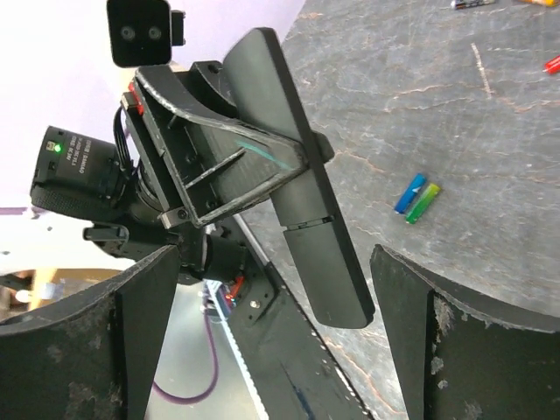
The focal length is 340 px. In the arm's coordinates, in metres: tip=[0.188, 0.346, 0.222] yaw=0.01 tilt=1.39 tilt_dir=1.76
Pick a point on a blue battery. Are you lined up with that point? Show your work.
Blue battery: at (407, 197)
Going straight down, the gripper lands at: (321, 266)
Gap right in the image: about -0.019 m (measured parallel to the ground, though from here the point appears right of the landing spot)
Gap up in the image: about 0.104 m
Image right, in the arm's axes = (cos(yaw), sin(yaw)) = (cos(0.01), sin(0.01)) = (1.000, 0.010)
Image up, in the arm's axes = (-sin(yaw), cos(yaw)) = (-0.010, 1.000)
Move = gap right * image right + gap up * image up = -0.019 * (1.000, 0.010) + 0.104 * (-0.010, 1.000) = (-0.020, 0.104) m
New position = tip + move = (0.188, 0.346) + (-0.020, 0.104) = (0.168, 0.450) m
Length of the move = sqrt((-0.020)^2 + 0.104^2) = 0.106 m
Lined up (within 0.02 m)? 0.106 >= 0.02, so no
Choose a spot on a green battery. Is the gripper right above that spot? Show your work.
Green battery: at (432, 190)
Going straight down, the gripper lands at: (321, 266)
Gap right in the image: about 0.006 m
Gap up in the image: about 0.103 m
Image right, in the arm's axes = (cos(yaw), sin(yaw)) = (cos(0.01), sin(0.01)) = (1.000, 0.010)
Image up, in the arm's axes = (-sin(yaw), cos(yaw)) = (-0.010, 1.000)
Move = gap right * image right + gap up * image up = 0.006 * (1.000, 0.010) + 0.103 * (-0.010, 1.000) = (0.005, 0.103) m
New position = tip + move = (0.188, 0.346) + (0.005, 0.103) = (0.193, 0.449) m
Length of the move = sqrt(0.005^2 + 0.103^2) = 0.103 m
Lined up (within 0.02 m)? 0.103 >= 0.02, so no
